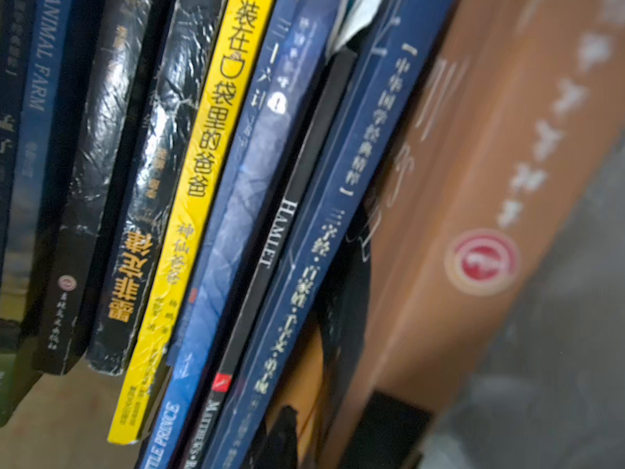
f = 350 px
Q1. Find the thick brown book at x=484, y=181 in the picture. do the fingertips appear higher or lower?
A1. Lower.

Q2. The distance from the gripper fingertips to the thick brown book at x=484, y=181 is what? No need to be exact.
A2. 8 centimeters.

